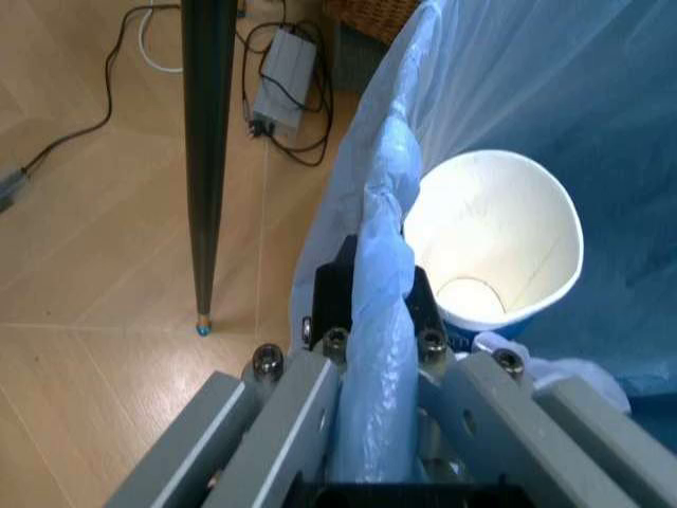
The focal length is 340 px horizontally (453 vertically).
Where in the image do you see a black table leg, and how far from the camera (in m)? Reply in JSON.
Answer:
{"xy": [208, 139], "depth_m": 0.357}

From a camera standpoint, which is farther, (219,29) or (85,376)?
(85,376)

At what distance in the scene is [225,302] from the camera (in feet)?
2.731

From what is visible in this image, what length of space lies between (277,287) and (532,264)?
0.737m

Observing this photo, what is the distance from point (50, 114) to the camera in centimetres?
86.1

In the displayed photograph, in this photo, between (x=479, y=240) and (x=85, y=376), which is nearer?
(x=479, y=240)

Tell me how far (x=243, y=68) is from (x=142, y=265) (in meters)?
0.521

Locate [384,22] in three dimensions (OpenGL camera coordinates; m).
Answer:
(0.133, 0.505, -0.994)

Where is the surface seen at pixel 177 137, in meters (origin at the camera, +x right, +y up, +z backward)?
(-0.434, 0.240, -0.922)

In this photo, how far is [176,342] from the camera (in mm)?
782

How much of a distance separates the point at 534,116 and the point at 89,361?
0.873 metres

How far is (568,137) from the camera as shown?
202 mm

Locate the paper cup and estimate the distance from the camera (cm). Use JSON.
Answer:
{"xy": [496, 249], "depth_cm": 20.0}

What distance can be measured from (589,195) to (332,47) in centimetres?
100.2

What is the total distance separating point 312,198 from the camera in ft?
3.159

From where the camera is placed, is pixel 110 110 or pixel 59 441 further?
pixel 110 110

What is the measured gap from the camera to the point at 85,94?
89.7 centimetres

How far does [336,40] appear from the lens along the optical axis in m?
1.032

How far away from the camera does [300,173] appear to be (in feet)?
3.217
